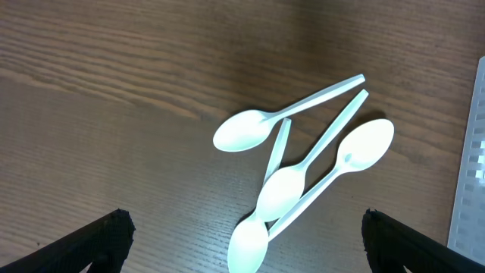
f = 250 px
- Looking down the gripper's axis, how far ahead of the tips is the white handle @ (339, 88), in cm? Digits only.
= 17.9
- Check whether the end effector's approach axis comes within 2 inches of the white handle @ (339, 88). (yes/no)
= no
